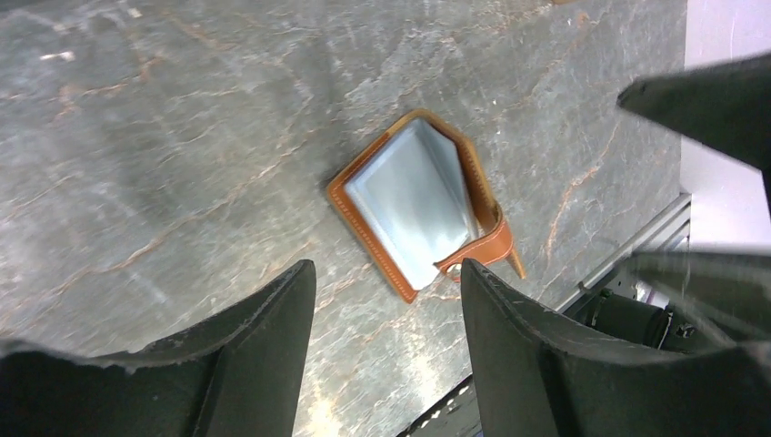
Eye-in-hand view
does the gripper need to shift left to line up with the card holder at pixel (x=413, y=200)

No.

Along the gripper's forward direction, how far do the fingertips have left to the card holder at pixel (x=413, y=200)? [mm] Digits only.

98

